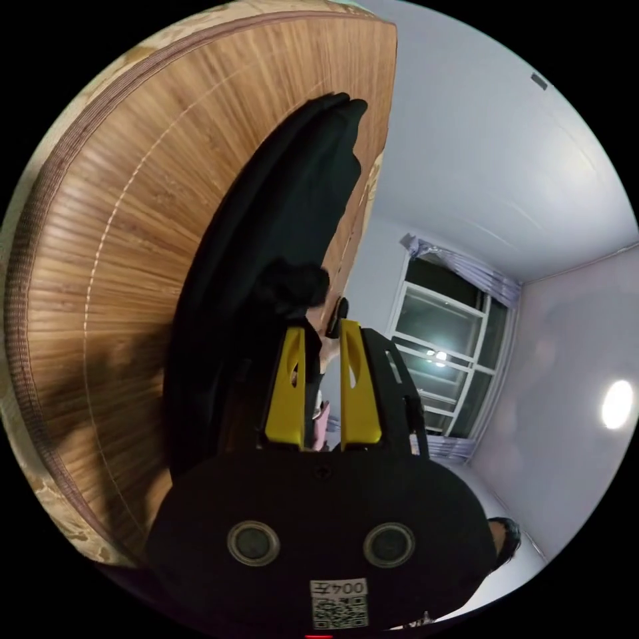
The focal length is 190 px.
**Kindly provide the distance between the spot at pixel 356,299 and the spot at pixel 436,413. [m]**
2.504

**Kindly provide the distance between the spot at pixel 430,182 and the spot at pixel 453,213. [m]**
0.632

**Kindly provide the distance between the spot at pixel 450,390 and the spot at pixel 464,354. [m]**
0.682

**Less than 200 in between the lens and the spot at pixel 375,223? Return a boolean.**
true

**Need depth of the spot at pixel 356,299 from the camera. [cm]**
281.2

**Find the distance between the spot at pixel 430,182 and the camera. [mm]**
1578

